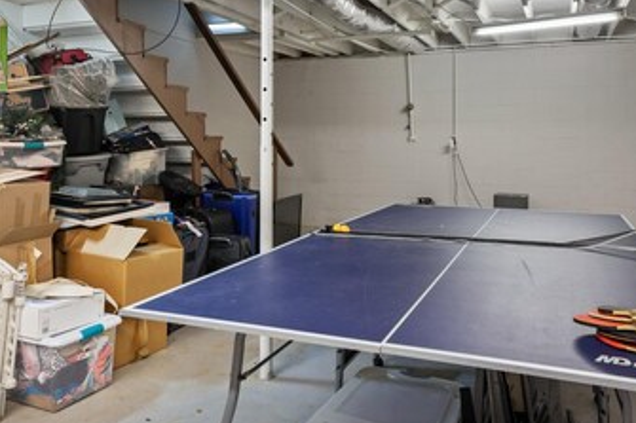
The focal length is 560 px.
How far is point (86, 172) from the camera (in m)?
3.896
